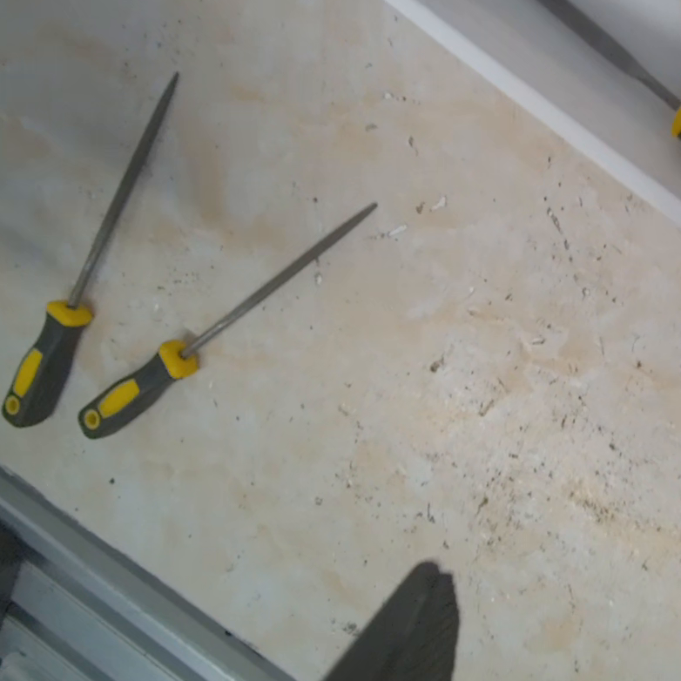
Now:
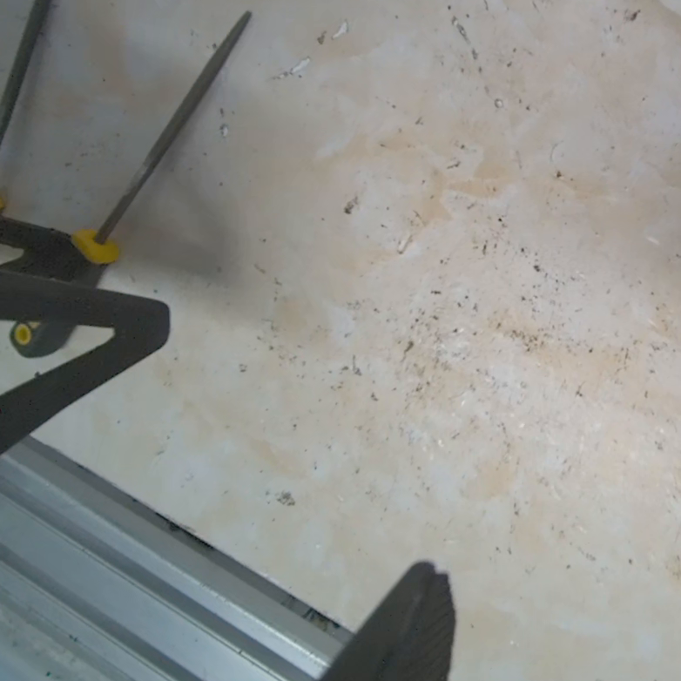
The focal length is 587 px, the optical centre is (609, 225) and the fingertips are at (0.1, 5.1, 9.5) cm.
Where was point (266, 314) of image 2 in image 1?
[346, 453]
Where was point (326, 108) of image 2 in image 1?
[419, 272]
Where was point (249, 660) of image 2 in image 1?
out of view
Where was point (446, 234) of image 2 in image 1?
[527, 404]
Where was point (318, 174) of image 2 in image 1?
[407, 332]
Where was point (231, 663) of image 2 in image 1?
out of view
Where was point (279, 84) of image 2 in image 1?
[375, 244]
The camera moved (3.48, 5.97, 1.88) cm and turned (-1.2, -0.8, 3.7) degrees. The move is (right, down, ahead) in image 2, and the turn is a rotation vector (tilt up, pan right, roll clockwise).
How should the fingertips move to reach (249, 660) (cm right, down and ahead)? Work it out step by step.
In image 1: out of view, so can't triangulate
Depth ≈ 24.2 cm
Right of the camera ≈ -14.9 cm
Down from the camera ≈ 16.7 cm
From the fingertips = (right, down, depth) − fingertips = (-14.9, 16.7, 24.2) − (0.1, 5.1, 9.5) = (-15.0, 11.6, 14.7) cm
Between the fingers? no
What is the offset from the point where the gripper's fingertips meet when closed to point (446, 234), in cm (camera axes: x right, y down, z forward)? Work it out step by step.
In image 1: (527, 404)
Lens distortion: small, but non-square pixels can throw off triangulation
Depth ≈ 21.5 cm
Right of the camera = (x − centre x) × depth / focal length = (446 − 609) × 21.5 / 587 = -6.0 cm
Down from the camera = (y − centre y) × depth / focal length = (234 − 225) × 21.5 / 587 = 0.3 cm
From the fingertips = (right, down, depth) − fingertips = (-6.0, 0.3, 21.5) − (0.1, 5.1, 9.5) = (-6.1, -4.8, 12.0) cm
Between the fingers? no
